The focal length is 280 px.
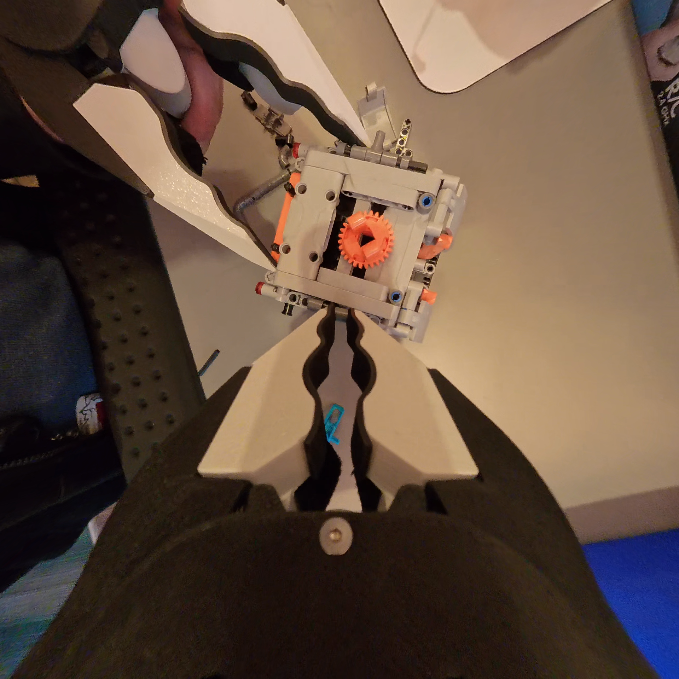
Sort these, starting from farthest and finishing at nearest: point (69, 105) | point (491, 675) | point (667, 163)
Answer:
point (667, 163) → point (69, 105) → point (491, 675)

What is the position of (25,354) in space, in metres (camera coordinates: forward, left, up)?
(0.223, 0.246, -0.012)

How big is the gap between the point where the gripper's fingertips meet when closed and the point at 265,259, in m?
0.050

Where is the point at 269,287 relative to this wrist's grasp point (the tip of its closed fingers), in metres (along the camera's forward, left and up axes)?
(0.013, 0.041, 0.015)

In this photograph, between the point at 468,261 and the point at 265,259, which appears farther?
the point at 468,261

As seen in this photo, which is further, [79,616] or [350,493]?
[350,493]

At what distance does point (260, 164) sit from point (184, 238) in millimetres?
104

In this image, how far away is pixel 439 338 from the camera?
24.3 centimetres

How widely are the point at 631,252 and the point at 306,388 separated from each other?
276mm

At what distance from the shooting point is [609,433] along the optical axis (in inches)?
8.70

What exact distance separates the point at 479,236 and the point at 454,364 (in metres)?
0.108

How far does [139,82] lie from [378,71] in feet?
0.657

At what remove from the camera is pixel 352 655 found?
0.124 feet

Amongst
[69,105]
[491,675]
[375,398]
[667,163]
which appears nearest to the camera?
[491,675]

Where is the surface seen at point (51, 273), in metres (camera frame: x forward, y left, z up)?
(0.265, 0.268, 0.062)

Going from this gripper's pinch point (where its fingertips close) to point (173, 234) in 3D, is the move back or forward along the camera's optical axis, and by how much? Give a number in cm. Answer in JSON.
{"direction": "forward", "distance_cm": 13.2}

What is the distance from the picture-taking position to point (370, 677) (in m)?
0.036

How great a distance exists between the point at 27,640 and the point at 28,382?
7.841ft

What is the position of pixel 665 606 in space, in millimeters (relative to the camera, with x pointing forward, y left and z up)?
(164, -188, -154)

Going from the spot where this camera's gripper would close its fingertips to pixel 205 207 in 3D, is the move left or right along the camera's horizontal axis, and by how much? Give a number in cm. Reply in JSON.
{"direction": "left", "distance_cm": 6.5}

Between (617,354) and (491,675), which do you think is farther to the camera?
(617,354)

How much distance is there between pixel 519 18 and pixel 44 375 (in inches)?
18.50

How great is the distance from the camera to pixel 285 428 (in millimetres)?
73

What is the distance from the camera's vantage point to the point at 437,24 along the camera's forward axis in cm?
23.2

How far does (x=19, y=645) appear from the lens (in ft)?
4.840

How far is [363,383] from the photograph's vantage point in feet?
0.351

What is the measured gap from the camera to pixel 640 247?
214mm
